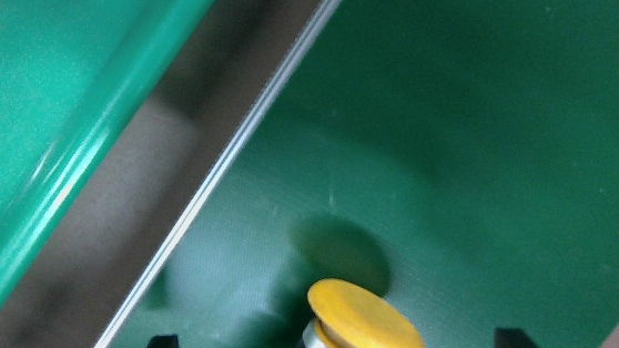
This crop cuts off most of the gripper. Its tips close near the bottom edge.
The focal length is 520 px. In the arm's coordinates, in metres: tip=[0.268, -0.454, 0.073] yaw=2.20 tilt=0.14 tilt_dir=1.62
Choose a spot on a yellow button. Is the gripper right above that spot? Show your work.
Yellow button: pixel (353, 313)
Going straight down, the gripper lands at: (333, 343)
Offset right in the picture ≈ 0.005 m
Offset up in the picture ≈ 0.012 m
Picture right, in the arm's axes = (cos(yaw), sin(yaw)) = (cos(2.20), sin(2.20)) = (-0.589, 0.808)
Picture up, in the arm's axes = (-sin(yaw), cos(yaw)) = (-0.808, -0.589)
Move = offset right × picture right + offset up × picture up = 0.005 × (-0.589, 0.808) + 0.012 × (-0.808, -0.589) = (-0.013, -0.003) m
New position = tip + move = (0.268, -0.454) + (-0.013, -0.003) = (0.255, -0.457) m
Length of the move = √((-0.013)² + (-0.003)²) = 0.013 m
Lined up (within 0.02 m)? 0.013 < 0.02, so yes
